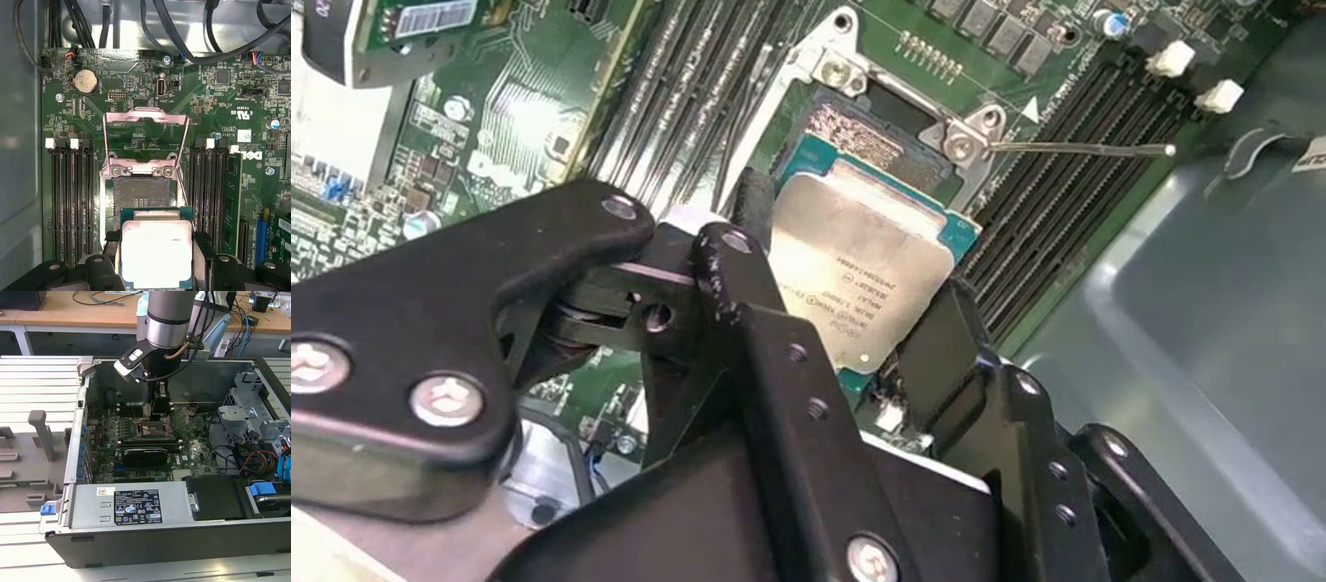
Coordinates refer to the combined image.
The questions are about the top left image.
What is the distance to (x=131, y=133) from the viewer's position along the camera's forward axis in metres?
0.220

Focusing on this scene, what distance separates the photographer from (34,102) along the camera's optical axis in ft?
0.676

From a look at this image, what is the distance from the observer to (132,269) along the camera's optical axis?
0.140 metres

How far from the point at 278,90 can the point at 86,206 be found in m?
0.208

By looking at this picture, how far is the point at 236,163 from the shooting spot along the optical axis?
20.0 centimetres

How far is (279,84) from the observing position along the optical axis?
0.223m

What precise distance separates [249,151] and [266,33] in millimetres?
104

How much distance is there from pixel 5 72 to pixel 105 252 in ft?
0.438

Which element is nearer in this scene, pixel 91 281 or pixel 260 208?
pixel 91 281

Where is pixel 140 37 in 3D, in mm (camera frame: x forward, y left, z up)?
(230, 5, 103)

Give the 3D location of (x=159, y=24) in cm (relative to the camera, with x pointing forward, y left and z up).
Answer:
(23.0, -1.3, 11.6)

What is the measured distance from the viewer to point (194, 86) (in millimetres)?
221

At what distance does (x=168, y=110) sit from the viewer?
8.69 inches

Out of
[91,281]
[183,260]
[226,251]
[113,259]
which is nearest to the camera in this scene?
[91,281]

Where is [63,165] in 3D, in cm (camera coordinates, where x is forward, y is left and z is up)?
(21.6, 7.4, -1.8)

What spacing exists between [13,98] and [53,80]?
0.052 meters

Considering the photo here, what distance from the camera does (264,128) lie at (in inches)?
8.86

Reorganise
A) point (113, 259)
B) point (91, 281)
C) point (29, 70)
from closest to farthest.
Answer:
point (91, 281) → point (113, 259) → point (29, 70)

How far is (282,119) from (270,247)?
0.118 metres

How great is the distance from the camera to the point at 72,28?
0.226 metres

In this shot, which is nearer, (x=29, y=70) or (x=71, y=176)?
(x=29, y=70)

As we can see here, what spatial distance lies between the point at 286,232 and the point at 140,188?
12.5 centimetres

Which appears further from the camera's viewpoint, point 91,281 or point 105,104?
point 105,104
